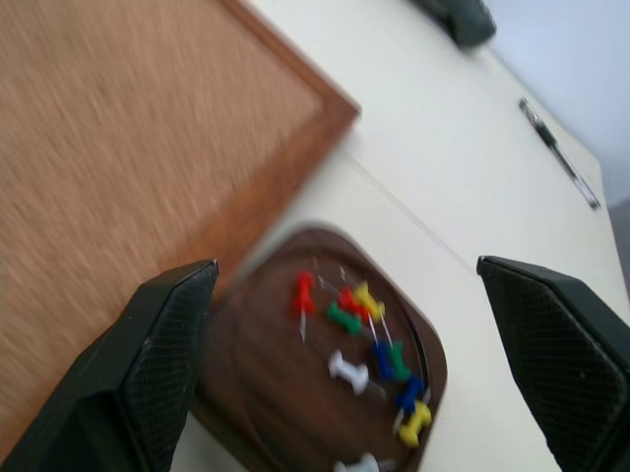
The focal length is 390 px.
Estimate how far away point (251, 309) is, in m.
0.14
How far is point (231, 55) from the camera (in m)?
0.19
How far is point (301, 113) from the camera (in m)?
0.20
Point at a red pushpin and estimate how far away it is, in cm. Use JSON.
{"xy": [302, 302], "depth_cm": 15.2}
